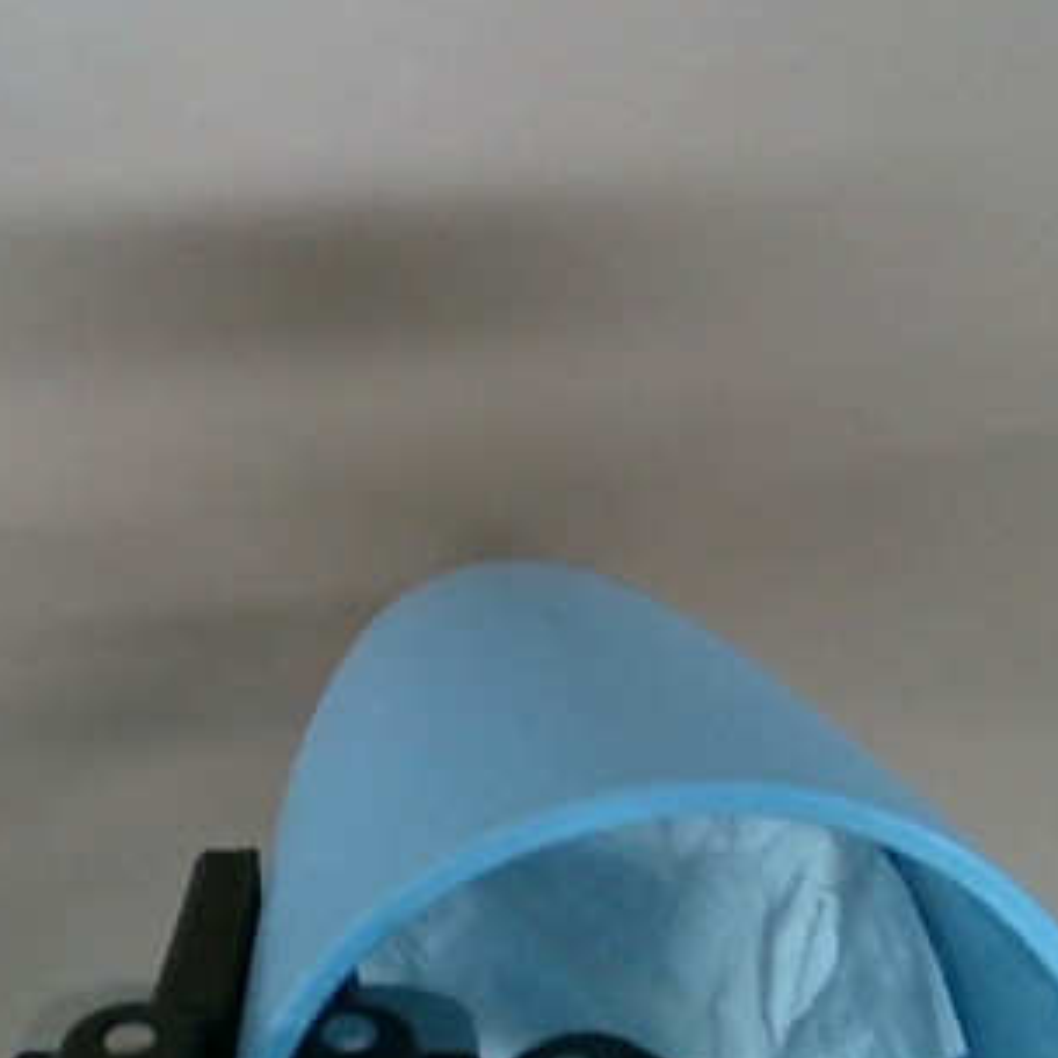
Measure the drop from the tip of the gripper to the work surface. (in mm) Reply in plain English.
The drop is 112 mm.
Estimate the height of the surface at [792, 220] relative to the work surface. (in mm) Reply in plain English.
Its height is 0 mm.
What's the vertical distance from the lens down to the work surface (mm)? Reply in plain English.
It's 252 mm up.
